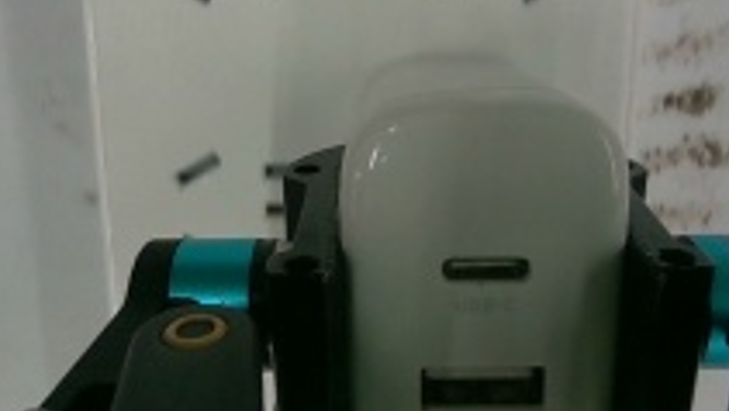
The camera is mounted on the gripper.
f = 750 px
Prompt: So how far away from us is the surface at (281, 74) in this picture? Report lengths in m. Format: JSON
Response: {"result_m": 0.116}

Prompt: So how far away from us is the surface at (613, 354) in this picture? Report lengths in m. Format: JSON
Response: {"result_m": 0.085}

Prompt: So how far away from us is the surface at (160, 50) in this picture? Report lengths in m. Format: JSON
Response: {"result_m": 0.114}

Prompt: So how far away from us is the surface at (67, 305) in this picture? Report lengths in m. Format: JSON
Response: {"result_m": 0.156}

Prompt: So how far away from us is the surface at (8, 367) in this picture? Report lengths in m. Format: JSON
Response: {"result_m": 0.159}

